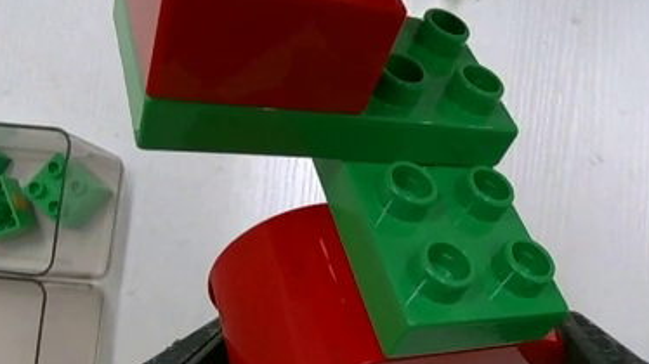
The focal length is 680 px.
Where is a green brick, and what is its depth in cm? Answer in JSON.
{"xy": [452, 276], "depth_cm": 10.4}
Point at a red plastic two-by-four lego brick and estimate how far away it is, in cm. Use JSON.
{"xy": [262, 0], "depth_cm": 8.2}
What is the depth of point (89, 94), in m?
0.409
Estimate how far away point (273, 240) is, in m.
0.113
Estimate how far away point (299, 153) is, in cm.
10.6
